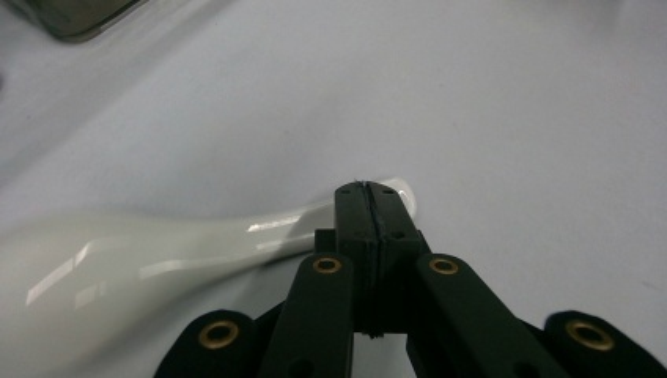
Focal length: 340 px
The spot at (x=21, y=96) sits 12.3cm from the camera.
The white spoon located at (x=158, y=252) has a depth from the camera of 8.4cm.
When the spot at (x=379, y=71) and the spot at (x=150, y=142) are compared by distance to the camera, the closer is the spot at (x=150, y=142).
Of the spot at (x=502, y=62) and the spot at (x=534, y=196), the more distant from the viewpoint is the spot at (x=502, y=62).
Of the spot at (x=250, y=174) and the spot at (x=449, y=115), the camera is closer to the spot at (x=250, y=174).
Straight-line distance, the white spoon located at (x=158, y=252) to the spot at (x=502, y=62): 16.5cm.
Going straight from the spot at (x=21, y=96) to the spot at (x=534, y=196) covers 19.5cm.
